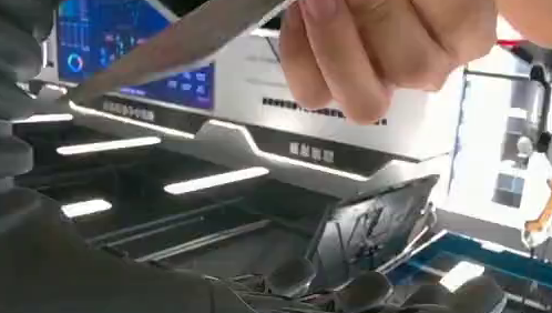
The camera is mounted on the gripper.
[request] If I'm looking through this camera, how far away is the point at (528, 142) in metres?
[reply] 1.87
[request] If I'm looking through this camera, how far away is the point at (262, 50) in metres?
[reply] 5.83
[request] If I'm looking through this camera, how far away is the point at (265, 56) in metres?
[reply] 5.83
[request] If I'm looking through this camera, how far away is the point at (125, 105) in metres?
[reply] 6.88
